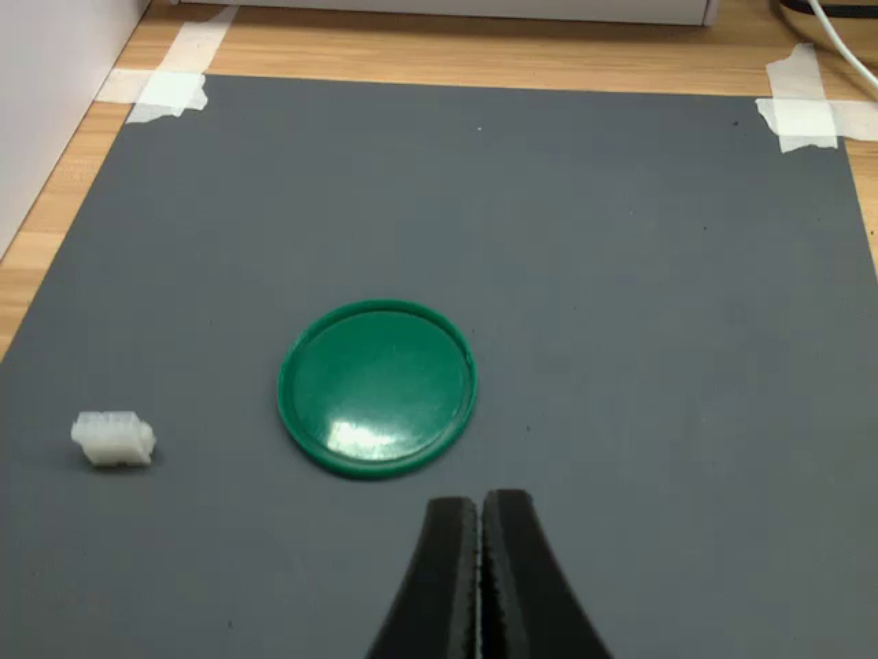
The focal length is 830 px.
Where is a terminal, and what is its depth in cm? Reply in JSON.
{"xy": [111, 438], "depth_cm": 33.3}
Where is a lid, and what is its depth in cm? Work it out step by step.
Location: (377, 389)
Edges: (277, 389), (476, 389)
Span in the image = 476 - 277 = 199 px
Actual span ≈ 8.5 cm
Distance = focal length * actual span / span in the image = 830 * 8.5 / 199 = 35.5 cm
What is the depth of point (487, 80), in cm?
47.5
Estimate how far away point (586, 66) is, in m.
0.475
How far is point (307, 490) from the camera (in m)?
0.336
